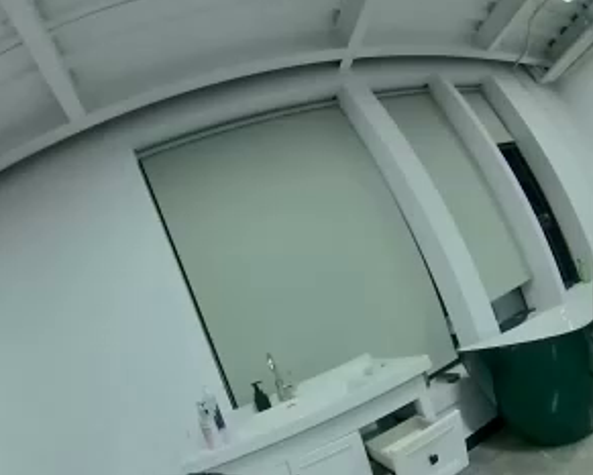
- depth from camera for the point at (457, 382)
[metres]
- roughly 1.70 m
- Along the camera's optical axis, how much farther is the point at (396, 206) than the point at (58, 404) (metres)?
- roughly 1.21 m
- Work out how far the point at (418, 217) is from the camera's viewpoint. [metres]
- roughly 2.17 m
